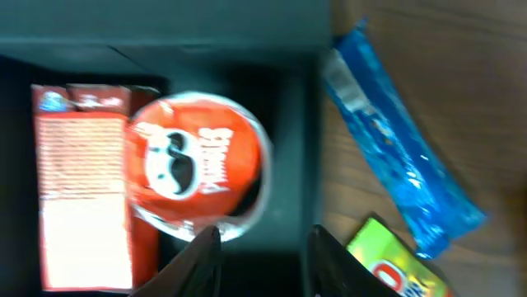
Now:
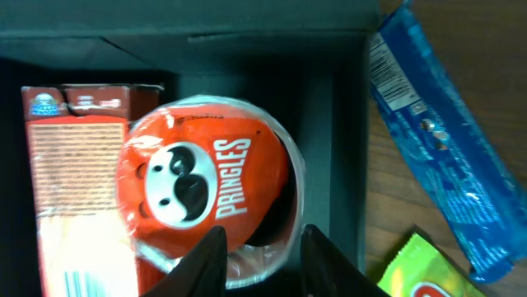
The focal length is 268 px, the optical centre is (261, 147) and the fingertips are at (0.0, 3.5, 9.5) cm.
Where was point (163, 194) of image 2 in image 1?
[160, 170]
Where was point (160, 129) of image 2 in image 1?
[157, 117]
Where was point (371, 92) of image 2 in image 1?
[331, 97]
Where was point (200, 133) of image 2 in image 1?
[191, 122]
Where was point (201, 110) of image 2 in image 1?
[191, 103]
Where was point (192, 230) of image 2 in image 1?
[182, 201]
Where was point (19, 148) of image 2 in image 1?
[24, 139]
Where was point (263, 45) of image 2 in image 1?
[241, 56]
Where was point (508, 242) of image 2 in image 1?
[443, 222]
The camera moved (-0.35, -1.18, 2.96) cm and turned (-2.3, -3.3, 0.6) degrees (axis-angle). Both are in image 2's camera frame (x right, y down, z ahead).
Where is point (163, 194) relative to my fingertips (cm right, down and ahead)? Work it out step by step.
Match in image 1: (160, 170)
Lens distortion: small
With the camera's turn undone = (160, 170) rotated by (2.3, 3.3, -0.6) degrees = (178, 160)
Parallax in y = 160 − 194 = -34 px
Pixels from centre = 160 − 147 = 13 px
Depth = (focal length × move down − pixels from centre × move ahead) ÷ parallax = (268 × (-1.18) − 13 × 2.96) ÷ (-34) = (-316.24 − 38.48) ÷ (-34) = -354.72 ÷ (-34) = 10.4 cm
Right of the camera = (x − centre x) × depth ÷ focal length = (163 − 261) × 10.4 ÷ 268 = -3.8 cm
Down from the camera = (y − centre y) × depth ÷ focal length = (194 − 147) × 10.4 ÷ 268 = 1.8 cm
From the fingertips = (right, down, depth) − fingertips = (-3.8, 1.8, 10.4) − (0.0, 3.5, 9.5) = (-3.8, -1.7, 0.9) cm
Would the fingertips close on that exact spot? maybe
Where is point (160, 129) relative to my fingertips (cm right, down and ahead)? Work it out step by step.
Match in image 1: (157, 117)
Lens distortion: small
With the camera's turn undone = (157, 117) rotated by (2.3, 3.3, -0.6) degrees = (174, 108)
Parallax in y = 108 − 129 = -21 px
Pixels from centre = 108 − 147 = -39 px
Depth = (focal length × move down − pixels from centre × move ahead) ÷ parallax = (268 × (-1.18) − (-39) × 2.96) ÷ (-21) = (-316.24 − (-115.44)) ÷ (-21) = -200.8 ÷ (-21) = 9.6 cm
Right of the camera = (x − centre x) × depth ÷ focal length = (160 − 261) × 9.6 ÷ 268 = -3.6 cm
Down from the camera = (y − centre y) × depth ÷ focal length = (129 − 147) × 9.6 ÷ 268 = -0.6 cm
From the fingertips = (right, down, depth) − fingertips = (-3.6, -0.6, 9.6) − (0.0, 3.5, 9.5) = (-3.6, -4.1, 0.1) cm
Would the fingertips close on that exact spot? no
